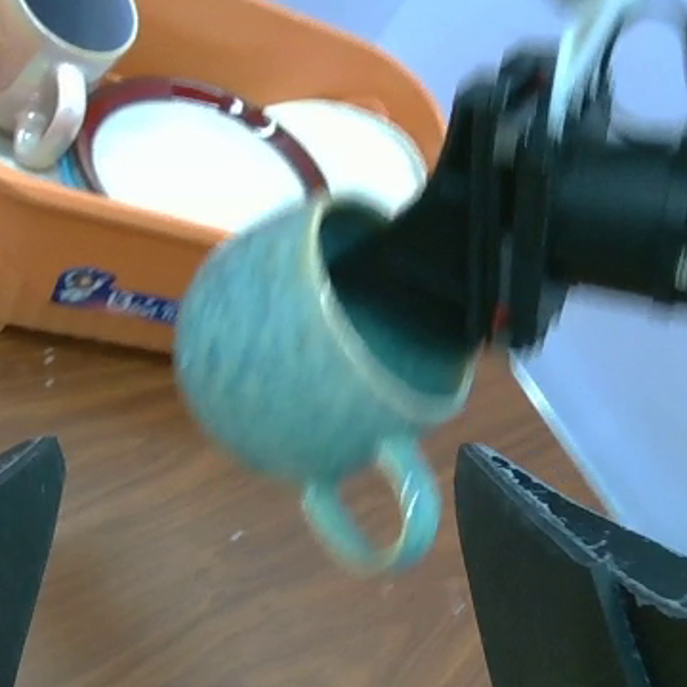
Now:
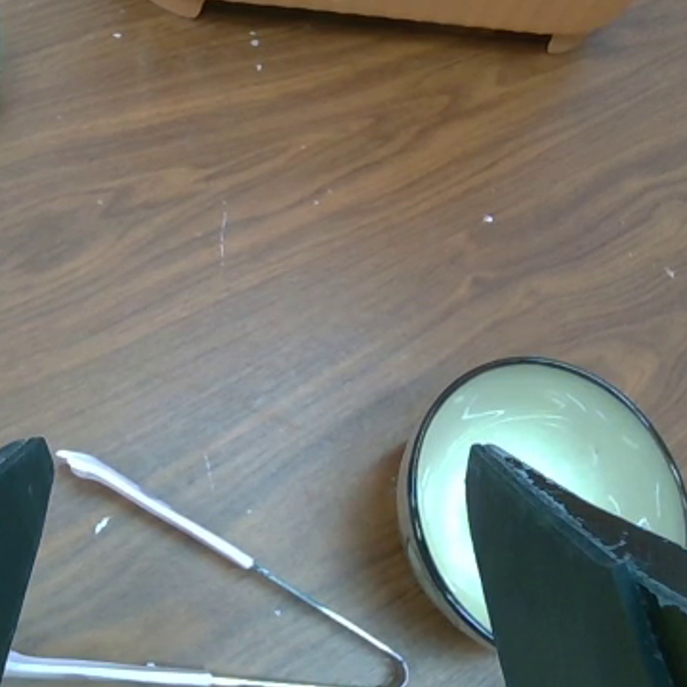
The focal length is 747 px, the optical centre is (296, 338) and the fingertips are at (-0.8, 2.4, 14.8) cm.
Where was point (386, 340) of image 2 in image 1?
[129, 654]
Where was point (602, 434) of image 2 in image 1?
out of view
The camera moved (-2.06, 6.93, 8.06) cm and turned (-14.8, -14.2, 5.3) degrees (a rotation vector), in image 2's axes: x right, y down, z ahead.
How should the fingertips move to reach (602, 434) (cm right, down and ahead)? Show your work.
In image 1: out of view, so can't triangulate
Depth ≈ 34.8 cm
Right of the camera = (x - centre x) × depth / focal length = (602 - 296) × 34.8 / 747 = 14.3 cm
Down from the camera = (y - centre y) × depth / focal length = (434 - 338) × 34.8 / 747 = 4.5 cm
Offset = (right, down, depth) - fingertips = (14.3, 4.5, 34.8) - (-0.8, 2.4, 14.8) = (15.1, 2.1, 20.0) cm
If I closed now, would that point be between the fingertips? no
